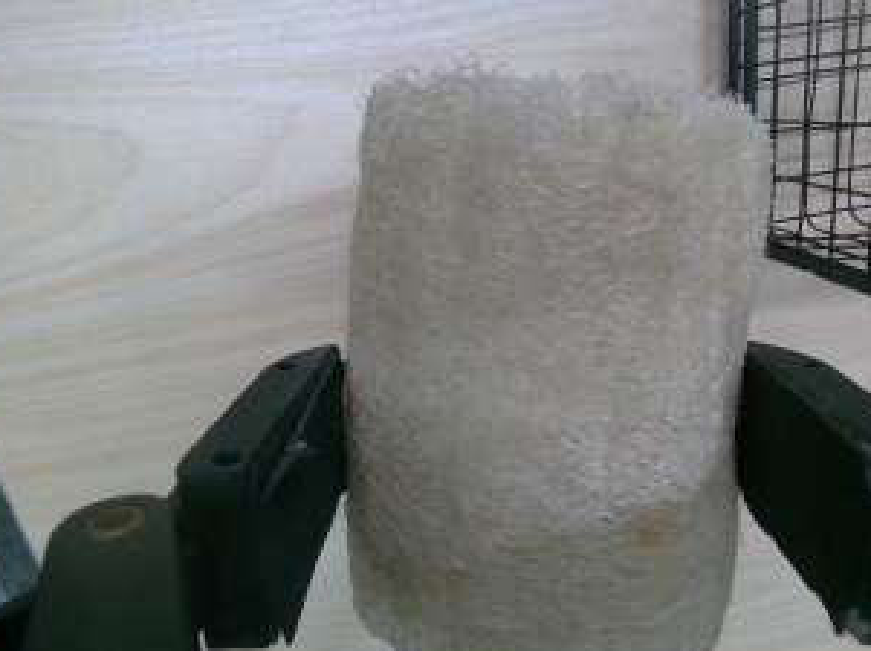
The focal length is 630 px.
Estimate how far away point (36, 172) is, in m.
0.162
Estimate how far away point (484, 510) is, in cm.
7.9
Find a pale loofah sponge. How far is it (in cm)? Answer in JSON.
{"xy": [562, 206], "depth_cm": 7.0}
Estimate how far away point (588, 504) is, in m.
0.078
